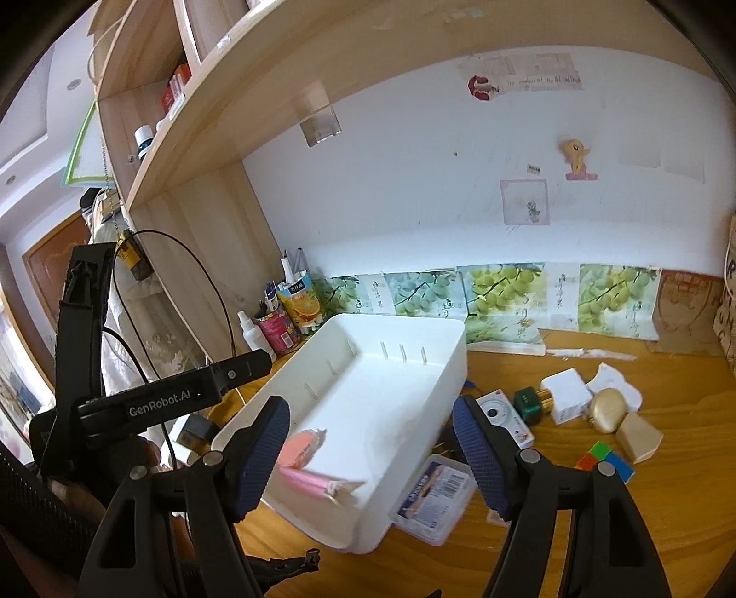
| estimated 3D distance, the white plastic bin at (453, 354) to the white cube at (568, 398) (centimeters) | 15.4 |
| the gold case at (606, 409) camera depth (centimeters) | 23.1 |
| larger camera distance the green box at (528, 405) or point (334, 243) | point (334, 243) |
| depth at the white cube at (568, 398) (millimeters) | 267 |
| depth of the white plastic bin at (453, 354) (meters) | 0.323 |
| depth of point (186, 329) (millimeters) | 531 |
